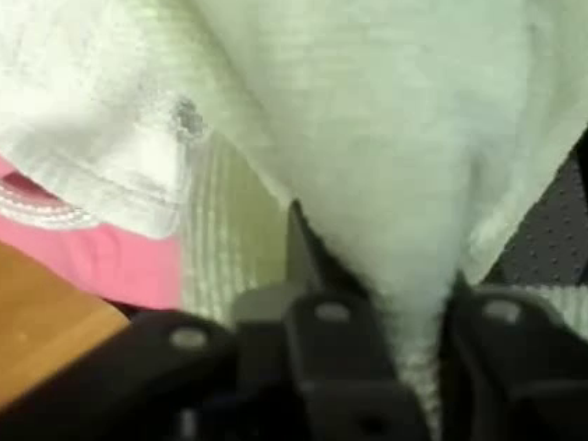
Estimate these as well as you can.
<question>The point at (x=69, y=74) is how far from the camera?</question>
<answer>343 millimetres</answer>
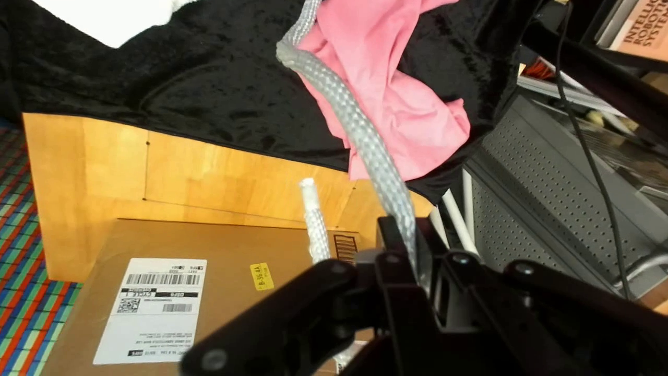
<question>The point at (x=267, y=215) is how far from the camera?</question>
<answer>628 millimetres</answer>
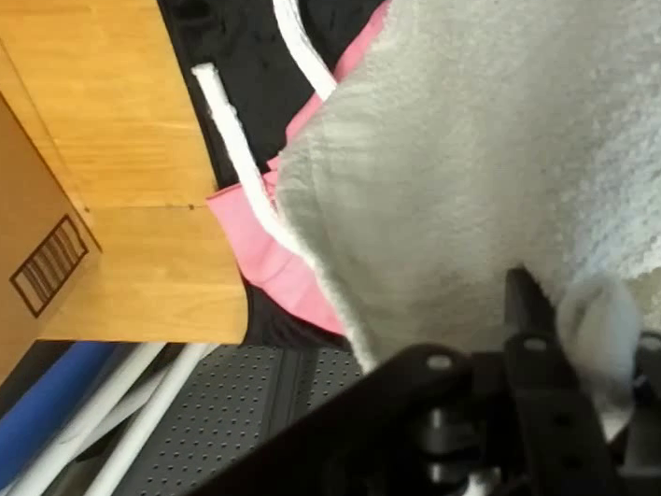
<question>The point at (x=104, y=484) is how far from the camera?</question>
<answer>1103 millimetres</answer>
